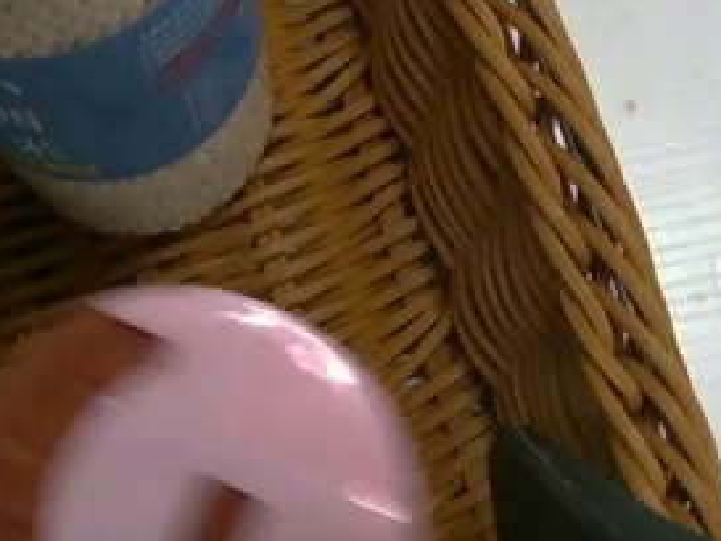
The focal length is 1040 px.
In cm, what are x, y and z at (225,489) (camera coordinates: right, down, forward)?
(-1.2, 1.9, 9.0)

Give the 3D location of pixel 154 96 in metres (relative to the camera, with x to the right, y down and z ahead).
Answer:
(-0.032, -0.027, 0.159)

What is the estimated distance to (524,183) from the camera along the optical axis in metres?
0.177

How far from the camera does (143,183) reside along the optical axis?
190mm

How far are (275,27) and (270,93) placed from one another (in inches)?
1.16

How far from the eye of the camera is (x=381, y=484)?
9.1 centimetres

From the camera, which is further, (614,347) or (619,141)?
(619,141)

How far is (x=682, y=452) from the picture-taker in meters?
0.166

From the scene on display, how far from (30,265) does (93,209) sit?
0.030m

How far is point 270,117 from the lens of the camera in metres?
0.220

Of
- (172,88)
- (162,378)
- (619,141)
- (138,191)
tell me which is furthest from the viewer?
(619,141)

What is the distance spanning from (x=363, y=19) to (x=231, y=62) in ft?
0.220

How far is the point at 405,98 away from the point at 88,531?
0.473 feet

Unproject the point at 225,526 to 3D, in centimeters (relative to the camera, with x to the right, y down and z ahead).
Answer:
(-1.2, 2.2, 8.9)

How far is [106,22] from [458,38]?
73 millimetres

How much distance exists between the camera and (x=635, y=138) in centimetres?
24.4

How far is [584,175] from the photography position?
176mm

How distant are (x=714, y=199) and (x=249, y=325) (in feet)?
0.571

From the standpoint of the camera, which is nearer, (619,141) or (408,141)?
(408,141)

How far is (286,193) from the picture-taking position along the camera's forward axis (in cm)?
22.8

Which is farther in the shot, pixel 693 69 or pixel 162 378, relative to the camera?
pixel 693 69

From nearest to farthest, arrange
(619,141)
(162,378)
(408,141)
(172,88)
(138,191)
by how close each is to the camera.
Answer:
(162,378) < (172,88) < (138,191) < (408,141) < (619,141)

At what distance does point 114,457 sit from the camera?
0.294 feet
